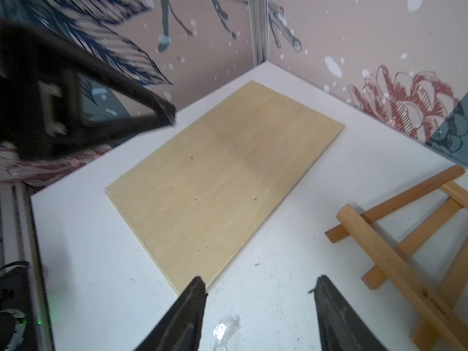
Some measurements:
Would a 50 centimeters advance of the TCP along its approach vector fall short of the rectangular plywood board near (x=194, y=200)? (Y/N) N
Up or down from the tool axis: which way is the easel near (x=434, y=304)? down
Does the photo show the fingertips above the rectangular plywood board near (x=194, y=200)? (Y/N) N
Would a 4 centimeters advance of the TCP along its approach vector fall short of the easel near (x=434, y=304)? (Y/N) Y
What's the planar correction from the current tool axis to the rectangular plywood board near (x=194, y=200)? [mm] left 128, then down 124
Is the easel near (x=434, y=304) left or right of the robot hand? right
